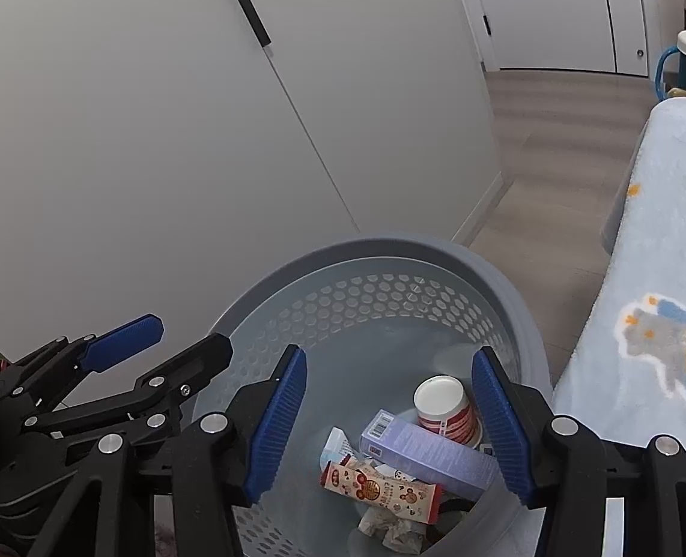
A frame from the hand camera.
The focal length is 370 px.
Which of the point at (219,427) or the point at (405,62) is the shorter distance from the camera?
The point at (219,427).
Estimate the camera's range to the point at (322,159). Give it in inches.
21.3 inches.
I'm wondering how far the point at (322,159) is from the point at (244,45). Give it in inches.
8.3 inches.
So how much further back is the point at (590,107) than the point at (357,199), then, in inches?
17.8 inches.
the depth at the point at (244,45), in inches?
15.7 inches.
